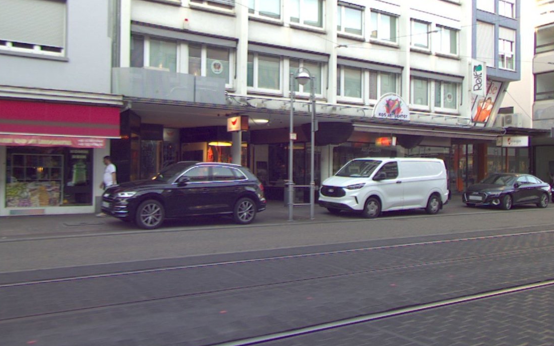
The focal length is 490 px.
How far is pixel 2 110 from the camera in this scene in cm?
1243

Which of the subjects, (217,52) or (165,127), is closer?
(217,52)

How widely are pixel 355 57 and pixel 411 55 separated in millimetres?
3922

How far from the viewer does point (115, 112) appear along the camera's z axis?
14.2 m

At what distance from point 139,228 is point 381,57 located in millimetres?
15408

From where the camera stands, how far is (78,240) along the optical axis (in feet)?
31.8

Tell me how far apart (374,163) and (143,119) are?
990cm

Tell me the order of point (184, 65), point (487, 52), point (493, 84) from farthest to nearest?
1. point (493, 84)
2. point (487, 52)
3. point (184, 65)

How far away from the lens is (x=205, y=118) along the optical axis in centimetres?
2008

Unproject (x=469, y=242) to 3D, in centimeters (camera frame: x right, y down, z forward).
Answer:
(354, 124, 950)

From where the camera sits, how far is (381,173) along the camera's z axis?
16.7 meters

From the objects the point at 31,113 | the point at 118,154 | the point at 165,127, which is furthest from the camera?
the point at 165,127

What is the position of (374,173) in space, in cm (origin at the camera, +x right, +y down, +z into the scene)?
(318, 0, 1660)

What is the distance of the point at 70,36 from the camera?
1474 cm

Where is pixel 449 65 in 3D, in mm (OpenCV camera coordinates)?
(8800, -5284, 25960)

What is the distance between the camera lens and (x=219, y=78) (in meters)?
17.3

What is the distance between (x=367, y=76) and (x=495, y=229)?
41.3 feet

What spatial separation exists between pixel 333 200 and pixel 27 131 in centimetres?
964

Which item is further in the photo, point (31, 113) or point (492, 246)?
point (31, 113)

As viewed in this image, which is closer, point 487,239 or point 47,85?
point 487,239

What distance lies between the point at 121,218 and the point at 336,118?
10.2m

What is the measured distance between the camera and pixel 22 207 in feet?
46.1

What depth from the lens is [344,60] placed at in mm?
21674
